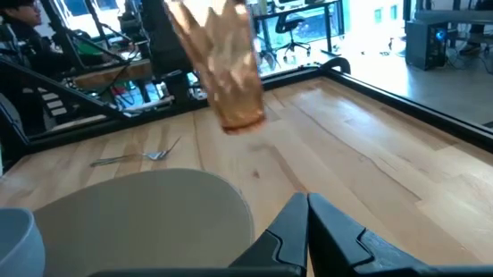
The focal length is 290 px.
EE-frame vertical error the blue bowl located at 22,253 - 10.4 cm down
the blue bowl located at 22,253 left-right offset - 23.1 cm left
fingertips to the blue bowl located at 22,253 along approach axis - 10.3 cm
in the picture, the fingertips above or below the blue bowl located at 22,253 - above
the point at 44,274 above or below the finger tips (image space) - below
